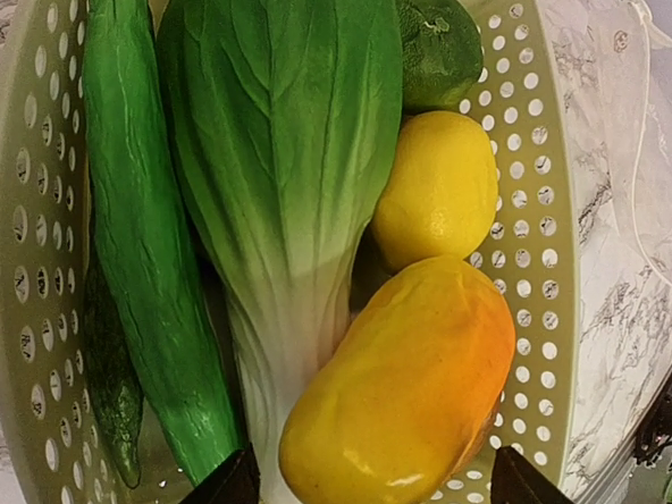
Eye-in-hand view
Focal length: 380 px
(1) If a gradient fades the image to black at its bottom edge, which of the leafy green vegetable near [280, 82] or the lemon near [437, 203] would be dimmed more?
Solution: the lemon
(2) If the camera fired its flash, would the lemon near [437, 203] catch more of that light than the leafy green vegetable near [280, 82]?
Solution: no
(3) Suppose the arm on whichever side of the frame is closer handles the lemon near [437, 203]. Is that the left-side arm?
Solution: no
(4) Swiping on a touchscreen showing this image from the leafy green vegetable near [280, 82] straight over to the lemon near [437, 203], would the swipe go left or right?
Solution: right
